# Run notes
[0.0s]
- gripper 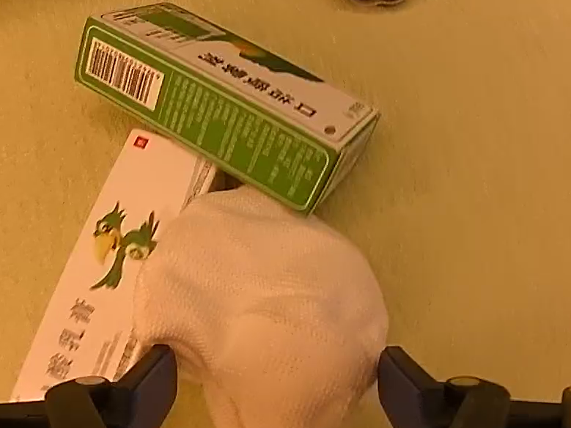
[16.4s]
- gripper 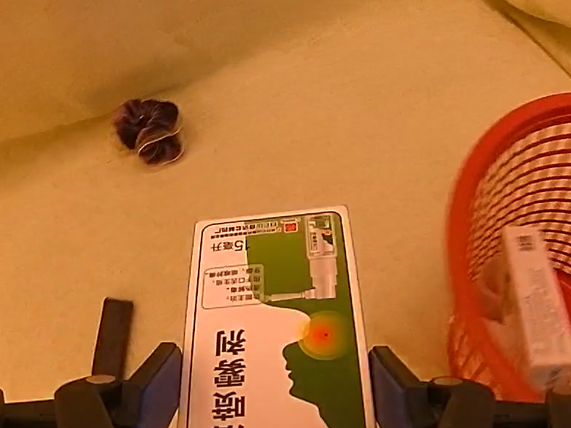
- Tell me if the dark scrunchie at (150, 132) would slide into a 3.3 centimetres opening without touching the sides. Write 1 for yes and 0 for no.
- 0
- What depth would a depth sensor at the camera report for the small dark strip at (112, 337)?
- 36 centimetres
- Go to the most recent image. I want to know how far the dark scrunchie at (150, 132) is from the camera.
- 42 centimetres
